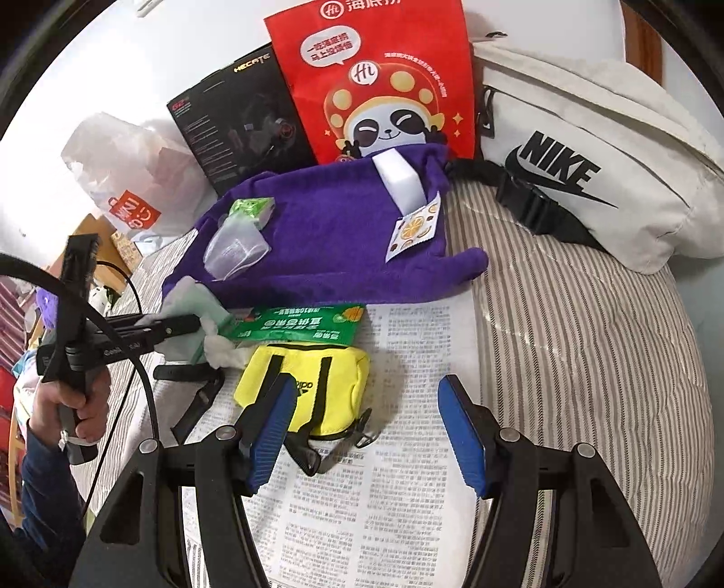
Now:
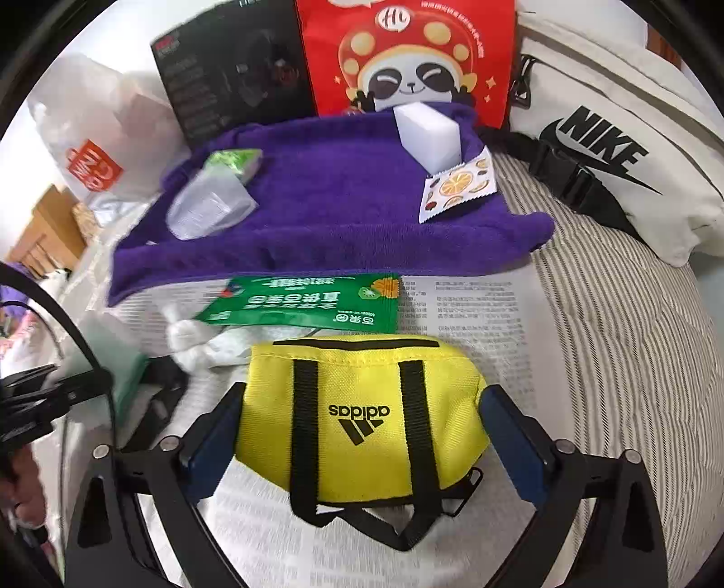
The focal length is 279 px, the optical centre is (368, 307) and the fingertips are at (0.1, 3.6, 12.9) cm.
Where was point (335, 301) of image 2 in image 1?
[317, 324]
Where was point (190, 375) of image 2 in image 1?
[225, 374]
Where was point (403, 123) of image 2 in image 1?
[380, 170]
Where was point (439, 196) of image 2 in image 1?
[400, 239]
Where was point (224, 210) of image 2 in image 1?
[245, 253]
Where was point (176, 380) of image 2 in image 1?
[216, 377]
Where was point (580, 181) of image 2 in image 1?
[536, 205]
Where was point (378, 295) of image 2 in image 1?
[345, 319]
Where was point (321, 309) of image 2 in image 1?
[308, 329]
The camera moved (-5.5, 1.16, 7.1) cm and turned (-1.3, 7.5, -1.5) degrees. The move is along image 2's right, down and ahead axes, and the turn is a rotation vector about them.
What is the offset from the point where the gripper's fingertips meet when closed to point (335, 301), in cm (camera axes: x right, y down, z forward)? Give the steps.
Match in image 1: (317, 324)
Lens distortion: small
Without the rotation = (317, 324) rotated by (1.3, -7.5, 1.5) degrees = (278, 316)
Shift in x = 278 − 335 = -57 px
Pixels from centre = 278 − 368 = -90 px
Depth = (focal length × move right − pixels from centre × move ahead) ÷ shift = (279 × (-5.5) − (-90) × 7.1) ÷ (-57) = (-1534.5 − (-639)) ÷ (-57) = -895.5 ÷ (-57) = 15.7 cm
Right of the camera = (x − centre x) × depth ÷ focal length = (335 − 368) × 15.7 ÷ 279 = -1.9 cm
Down from the camera = (y − centre y) × depth ÷ focal length = (301 − 307) × 15.7 ÷ 279 = -0.3 cm
Offset = (right, down, depth) − fingertips = (-1.9, -0.3, 15.7) − (0.1, 3.6, 12.9) = (-2.0, -3.9, 2.8) cm
Between the fingers? no
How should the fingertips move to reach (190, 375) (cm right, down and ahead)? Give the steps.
Match in image 1: (225, 374)
Lens distortion: too large to triangulate
Depth by eye ≈ 15.2 cm
Right of the camera ≈ -11.7 cm
Down from the camera ≈ 4.5 cm
Offset = (right, down, depth) − fingertips = (-11.7, 4.5, 15.2) − (0.1, 3.6, 12.9) = (-11.8, 0.9, 2.3) cm
Between the fingers? no
